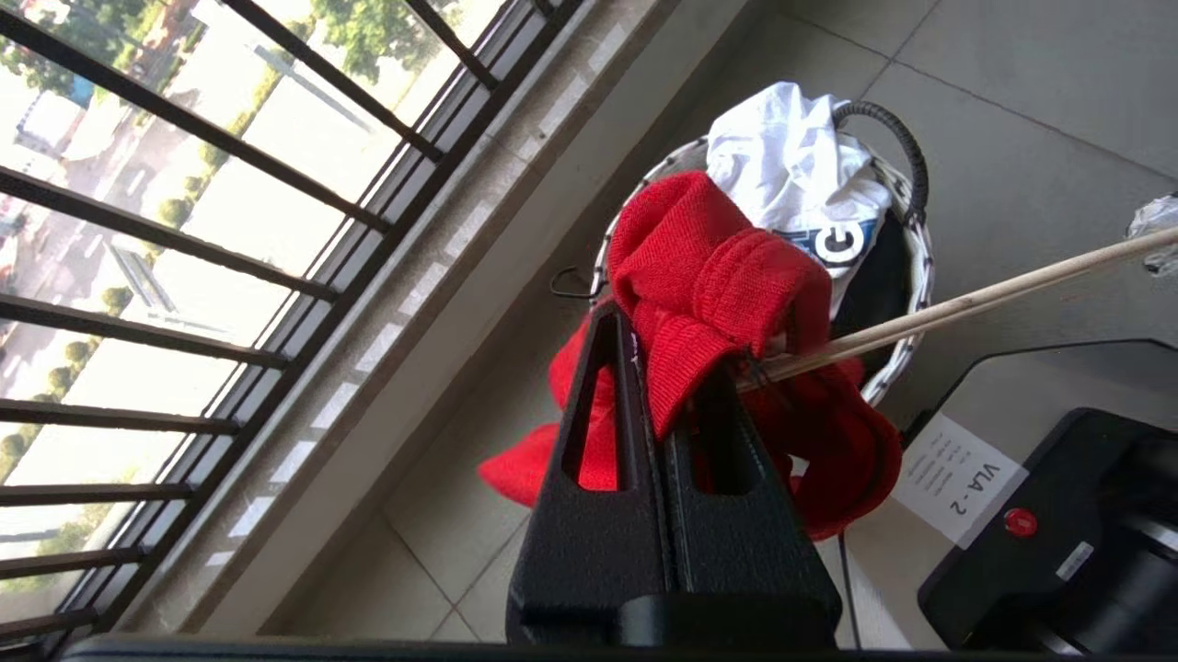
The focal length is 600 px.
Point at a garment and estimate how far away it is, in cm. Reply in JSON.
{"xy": [787, 166], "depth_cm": 63.5}
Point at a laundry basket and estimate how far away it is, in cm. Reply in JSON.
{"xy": [909, 288], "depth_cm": 59.9}
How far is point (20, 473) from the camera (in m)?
0.763
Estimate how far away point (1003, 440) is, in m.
0.599
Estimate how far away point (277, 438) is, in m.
0.938
